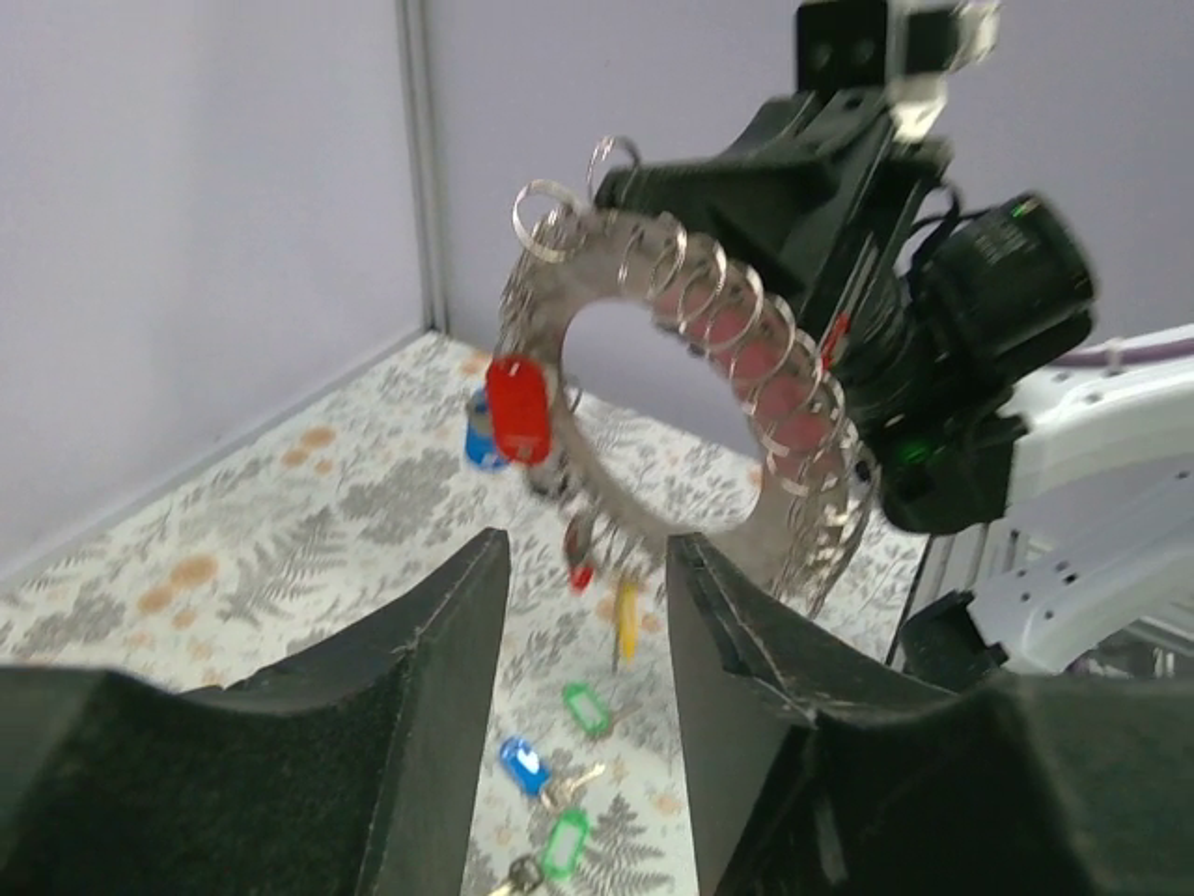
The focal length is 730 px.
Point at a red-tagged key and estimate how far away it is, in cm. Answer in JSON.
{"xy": [515, 383], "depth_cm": 22.3}
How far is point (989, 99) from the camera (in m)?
0.606
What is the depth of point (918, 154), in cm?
25.1
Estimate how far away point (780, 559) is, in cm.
20.1
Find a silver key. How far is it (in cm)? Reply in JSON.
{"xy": [556, 794], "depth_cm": 54.0}
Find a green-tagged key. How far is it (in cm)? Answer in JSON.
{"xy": [586, 708], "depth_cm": 59.4}
